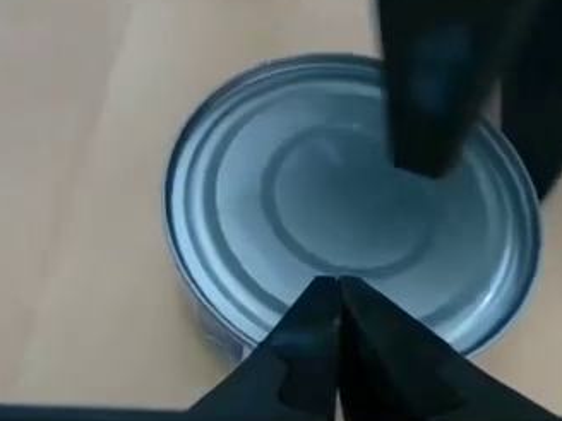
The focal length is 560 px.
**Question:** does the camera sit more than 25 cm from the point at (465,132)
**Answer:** no

